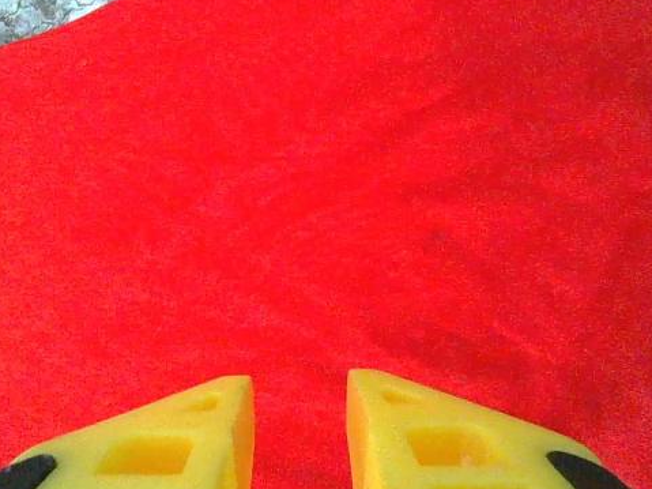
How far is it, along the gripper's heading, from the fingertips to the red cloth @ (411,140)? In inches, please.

roughly 4.1 inches

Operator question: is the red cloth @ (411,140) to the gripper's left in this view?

nope

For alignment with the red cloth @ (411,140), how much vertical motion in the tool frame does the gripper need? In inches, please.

up by 0.4 inches

